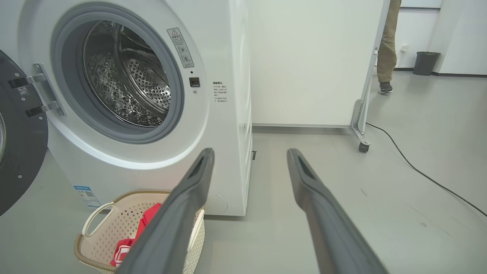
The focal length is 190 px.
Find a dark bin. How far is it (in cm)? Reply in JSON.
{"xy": [427, 58], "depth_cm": 220.3}
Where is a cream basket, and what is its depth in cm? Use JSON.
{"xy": [95, 244], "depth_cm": 44.5}
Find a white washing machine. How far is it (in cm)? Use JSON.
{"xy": [134, 67], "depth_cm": 74.1}
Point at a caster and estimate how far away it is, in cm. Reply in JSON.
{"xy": [362, 147], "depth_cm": 91.1}
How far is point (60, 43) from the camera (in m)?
0.385
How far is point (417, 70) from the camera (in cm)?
231.0
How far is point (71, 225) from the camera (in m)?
0.616
